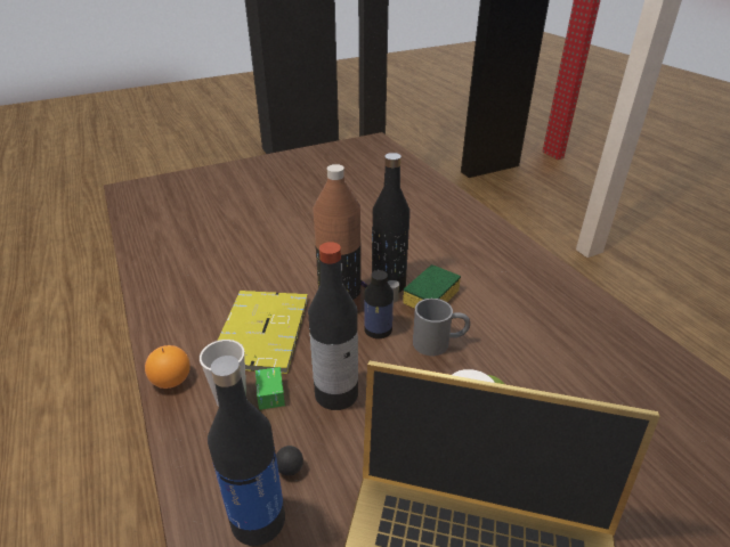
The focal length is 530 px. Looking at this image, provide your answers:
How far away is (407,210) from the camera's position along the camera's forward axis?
3.471 feet

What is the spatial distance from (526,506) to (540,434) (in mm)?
130

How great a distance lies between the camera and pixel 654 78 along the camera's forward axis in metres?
2.00

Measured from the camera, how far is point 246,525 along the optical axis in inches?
26.68

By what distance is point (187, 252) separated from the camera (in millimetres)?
1285

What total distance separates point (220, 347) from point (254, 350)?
12.2cm

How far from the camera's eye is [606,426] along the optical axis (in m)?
0.64

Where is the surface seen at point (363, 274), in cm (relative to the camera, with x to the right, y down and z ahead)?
(-0.5, 0.1, 121.2)

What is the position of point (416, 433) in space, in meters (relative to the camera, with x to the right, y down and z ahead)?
(0.069, 0.214, 0.714)

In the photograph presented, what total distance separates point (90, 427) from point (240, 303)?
922mm

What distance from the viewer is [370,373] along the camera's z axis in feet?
2.25

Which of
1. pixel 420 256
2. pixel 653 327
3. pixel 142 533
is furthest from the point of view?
pixel 142 533

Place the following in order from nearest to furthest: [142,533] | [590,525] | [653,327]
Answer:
1. [590,525]
2. [653,327]
3. [142,533]

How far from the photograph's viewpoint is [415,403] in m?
0.69

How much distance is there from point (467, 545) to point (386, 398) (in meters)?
0.22

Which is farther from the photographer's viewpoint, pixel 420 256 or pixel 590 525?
pixel 420 256

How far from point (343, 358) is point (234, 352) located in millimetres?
191

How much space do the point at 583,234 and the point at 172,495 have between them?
212.4cm

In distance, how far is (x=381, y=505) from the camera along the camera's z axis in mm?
744

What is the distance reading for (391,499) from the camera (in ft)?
2.46

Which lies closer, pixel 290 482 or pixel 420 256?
pixel 290 482

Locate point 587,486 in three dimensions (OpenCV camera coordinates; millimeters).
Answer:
(282, 270, 686)
